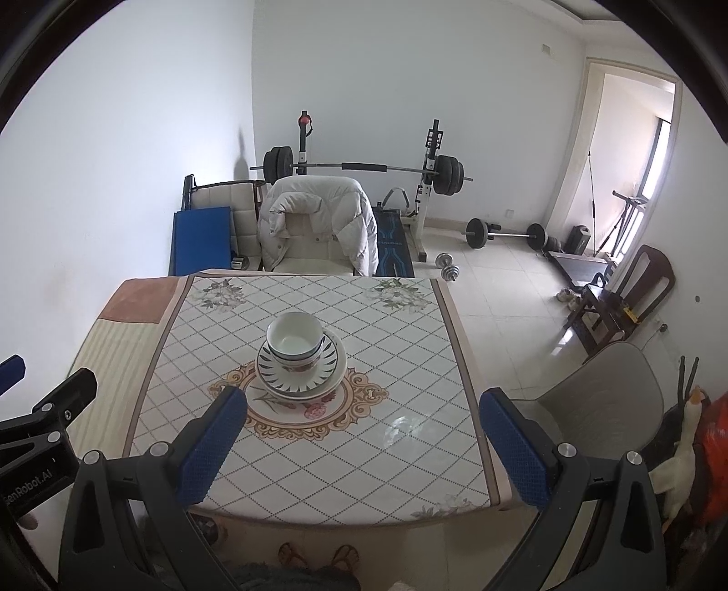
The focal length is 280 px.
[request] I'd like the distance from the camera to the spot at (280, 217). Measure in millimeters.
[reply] 1203 millimeters
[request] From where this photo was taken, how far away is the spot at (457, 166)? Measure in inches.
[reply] 70.2 inches
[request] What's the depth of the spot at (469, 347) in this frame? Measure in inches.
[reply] 27.6 inches
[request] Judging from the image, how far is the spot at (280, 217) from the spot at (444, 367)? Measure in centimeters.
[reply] 97.5 centimeters
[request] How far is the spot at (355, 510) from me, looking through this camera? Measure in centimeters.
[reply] 41.3 centimeters
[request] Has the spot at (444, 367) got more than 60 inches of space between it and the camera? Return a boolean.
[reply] False
